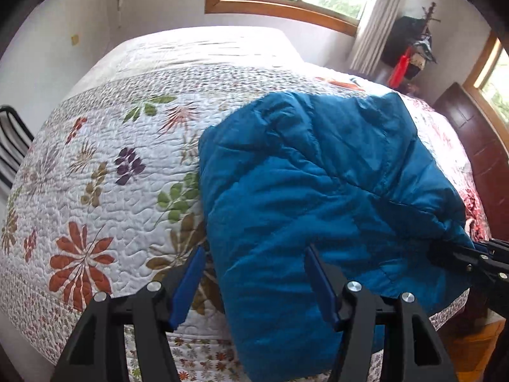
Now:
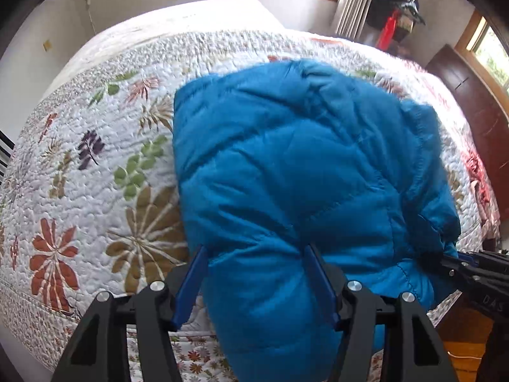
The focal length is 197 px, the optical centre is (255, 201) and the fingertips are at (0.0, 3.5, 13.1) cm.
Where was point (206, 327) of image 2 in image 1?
[229, 330]
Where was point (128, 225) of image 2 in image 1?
[172, 245]
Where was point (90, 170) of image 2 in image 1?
[130, 187]
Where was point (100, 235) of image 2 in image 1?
[141, 249]
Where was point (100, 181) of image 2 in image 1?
[142, 201]
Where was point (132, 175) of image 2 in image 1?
[176, 202]
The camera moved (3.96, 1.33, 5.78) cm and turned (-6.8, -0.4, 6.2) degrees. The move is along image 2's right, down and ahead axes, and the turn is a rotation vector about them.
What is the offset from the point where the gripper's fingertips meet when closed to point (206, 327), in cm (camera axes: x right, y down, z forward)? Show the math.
Match in image 1: (229, 330)
Lens distortion: too large to triangulate
Depth ≈ 15.8 cm
Right of the camera ≈ -4.7 cm
Down from the camera ≈ 12.2 cm
From the fingertips = (right, down, depth) - fingertips = (-4.7, 12.2, 15.8) - (0.0, 3.5, 13.1) = (-4.7, 8.7, 2.7) cm
Would the fingertips close on that exact spot? no
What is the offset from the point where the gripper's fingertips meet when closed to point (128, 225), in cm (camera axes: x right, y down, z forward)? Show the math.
Match in image 1: (172, 245)
Lens distortion: too large to triangulate
Depth ≈ 18.7 cm
Right of the camera ≈ -14.3 cm
Down from the camera ≈ 2.8 cm
From the fingertips = (right, down, depth) - fingertips = (-14.3, 2.8, 18.7) - (0.0, 3.5, 13.1) = (-14.3, -0.7, 5.6) cm
Would the fingertips close on that exact spot? no
